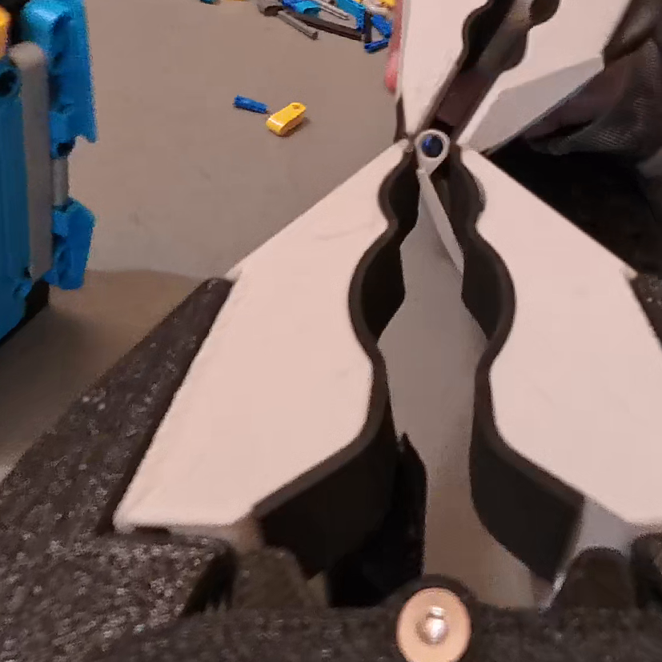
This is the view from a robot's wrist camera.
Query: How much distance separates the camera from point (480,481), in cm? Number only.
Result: 8.0
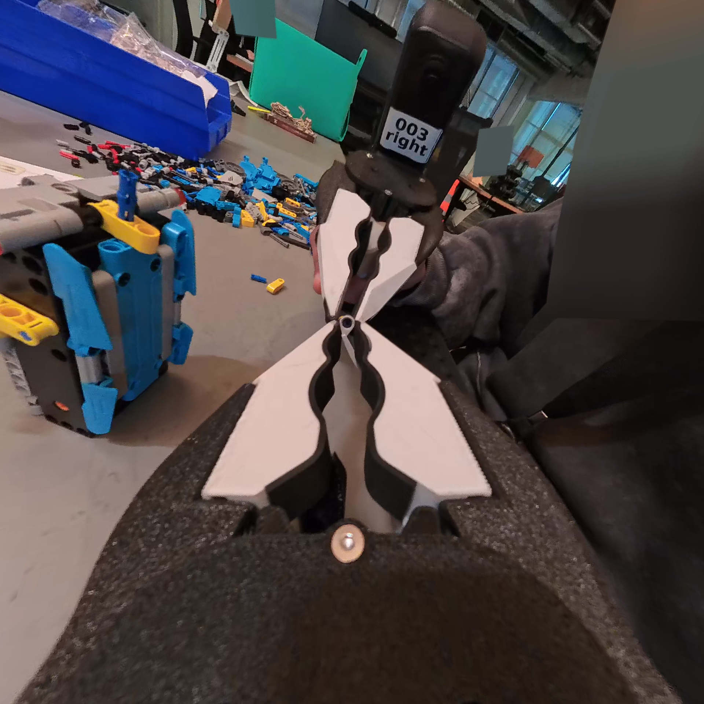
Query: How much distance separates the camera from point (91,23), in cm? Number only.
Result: 42.1
